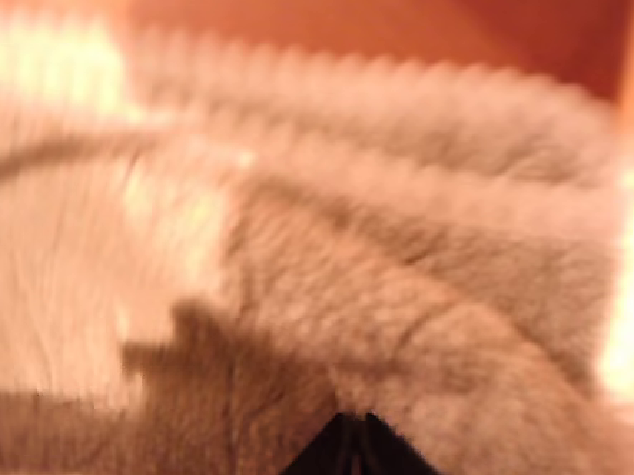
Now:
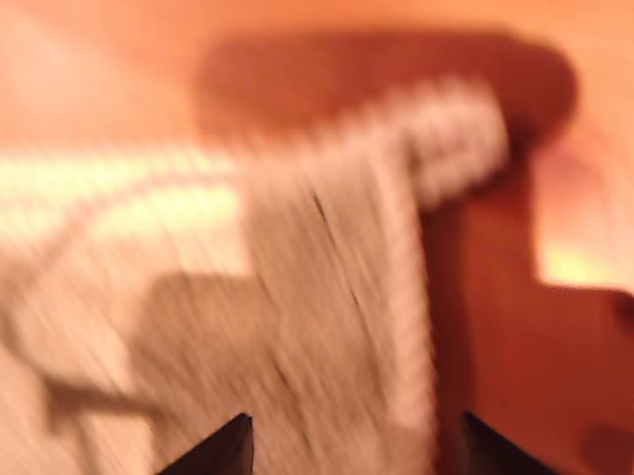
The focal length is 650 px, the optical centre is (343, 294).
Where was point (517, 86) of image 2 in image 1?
out of view
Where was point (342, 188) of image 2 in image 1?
[560, 140]
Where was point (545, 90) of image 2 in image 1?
out of view
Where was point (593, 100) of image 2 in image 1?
out of view
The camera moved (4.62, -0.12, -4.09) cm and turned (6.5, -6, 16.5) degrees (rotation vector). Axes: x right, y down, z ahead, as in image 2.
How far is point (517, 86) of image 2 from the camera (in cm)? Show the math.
Match in image 1: out of view, so can't triangulate
Estimated depth ≈ 15.0 cm
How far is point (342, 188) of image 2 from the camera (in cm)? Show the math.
Match in image 1: (560, 140)
Lens distortion: small
Without the rotation = (560, 140) rotated by (-6.5, 6, -16.5) degrees = (587, 146)
Shift in x = 587 - 342 = 245 px
Pixels from centre = 587 - 343 = 244 px
Depth = (focal length × move right - pixels from centre × move ahead) / shift = (650 × 4.62 - 244 × (-4.09)) / 245 = (3003 - (-997.96)) / 245 = 4000.96 / 245 = 16.3 cm
